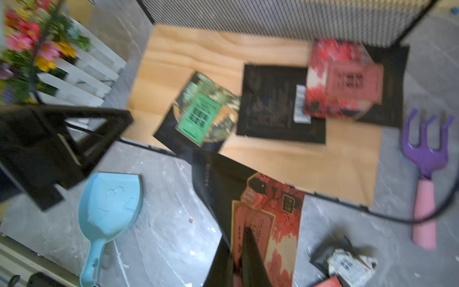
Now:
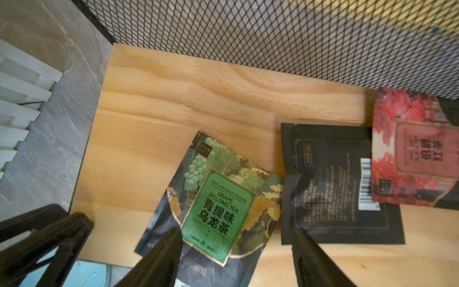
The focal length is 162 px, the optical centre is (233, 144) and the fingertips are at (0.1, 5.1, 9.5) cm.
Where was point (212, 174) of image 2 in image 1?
[199, 94]
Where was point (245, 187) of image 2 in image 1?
[217, 101]
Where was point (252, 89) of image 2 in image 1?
[231, 46]
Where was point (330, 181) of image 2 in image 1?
[272, 99]
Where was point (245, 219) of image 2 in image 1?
[214, 119]
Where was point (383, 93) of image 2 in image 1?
[317, 41]
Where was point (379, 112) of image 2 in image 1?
[314, 55]
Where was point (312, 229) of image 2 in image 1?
[257, 129]
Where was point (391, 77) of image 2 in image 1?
[332, 33]
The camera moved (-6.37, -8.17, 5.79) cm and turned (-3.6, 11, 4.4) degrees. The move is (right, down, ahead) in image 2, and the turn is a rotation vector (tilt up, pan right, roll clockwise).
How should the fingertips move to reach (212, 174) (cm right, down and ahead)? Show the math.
Match in image 1: (199, 94)
Lens distortion: small, but non-square pixels can throw off triangulation
Depth by eye ≈ 12.1 cm
Right of the camera = (x − centre x) × depth / focal length = (212 − 233) × 12.1 / 162 = -1.6 cm
Down from the camera = (y − centre y) × depth / focal length = (174 − 144) × 12.1 / 162 = 2.2 cm
From the fingertips = (right, down, depth) − fingertips = (-1.6, 2.2, 12.1) − (0.1, 5.1, 9.5) = (-1.7, -2.9, 2.6) cm
Would closing now pinch that exact spot? no
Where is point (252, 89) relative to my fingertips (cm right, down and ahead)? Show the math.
Match in image 1: (231, 46)
Lens distortion: small
With the camera's turn undone = (231, 46) rotated by (3.6, -11, -4.4) degrees = (190, 30)
Parallax in x = 190 − 252 = -62 px
Pixels from centre = 190 − 233 = -43 px
Depth = (focal length × move right − pixels from centre × move ahead) / parallax = (162 × (-6.37) − (-43) × 5.79) / (-62) = (-1031.94 − (-248.97)) / (-62) = -782.97 / (-62) = 12.6 cm
Right of the camera ≈ 1.4 cm
Down from the camera ≈ -4.0 cm
From the fingertips = (right, down, depth) − fingertips = (1.4, -4.0, 12.6) − (0.1, 5.1, 9.5) = (1.3, -9.1, 3.1) cm
Would closing now pinch that exact spot? no
